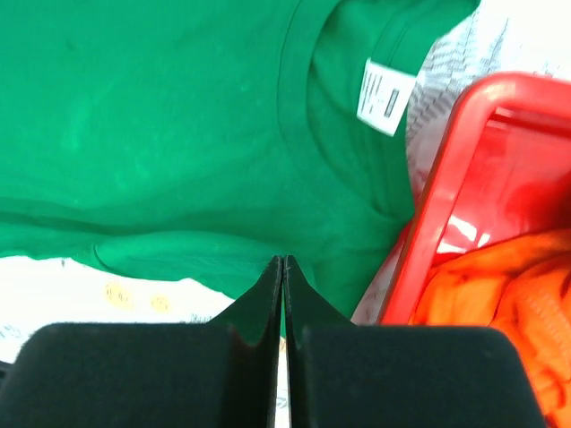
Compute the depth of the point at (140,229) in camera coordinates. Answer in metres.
~0.286 metres
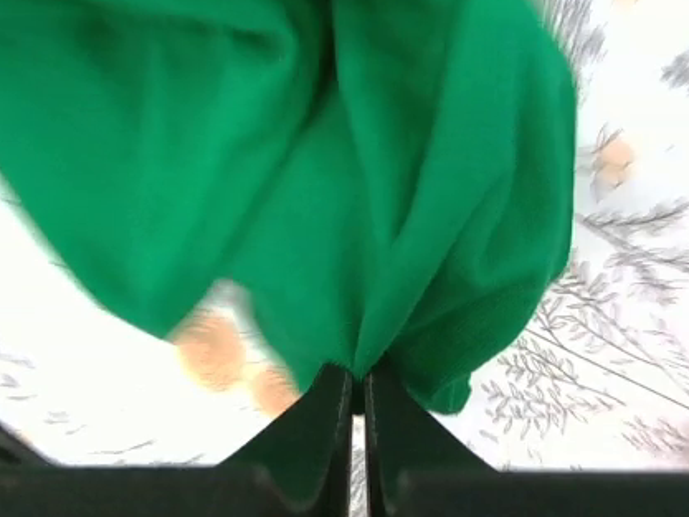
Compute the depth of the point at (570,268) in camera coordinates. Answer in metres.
~0.228 metres
